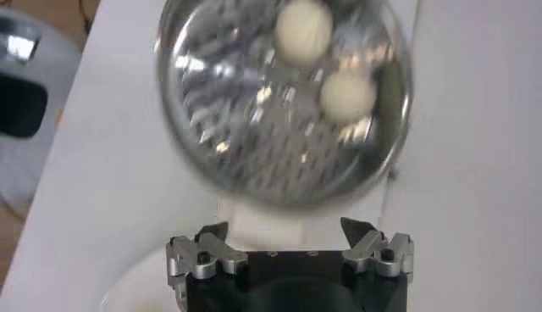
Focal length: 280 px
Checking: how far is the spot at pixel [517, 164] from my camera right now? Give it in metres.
0.383 metres
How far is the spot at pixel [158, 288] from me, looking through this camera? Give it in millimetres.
431 millimetres
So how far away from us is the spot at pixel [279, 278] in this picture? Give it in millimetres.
144 millimetres
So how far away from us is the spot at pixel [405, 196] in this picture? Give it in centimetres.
54.7 centimetres
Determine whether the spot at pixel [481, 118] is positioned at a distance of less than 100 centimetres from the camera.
yes
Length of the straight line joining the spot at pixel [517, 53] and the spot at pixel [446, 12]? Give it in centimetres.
20.5 centimetres
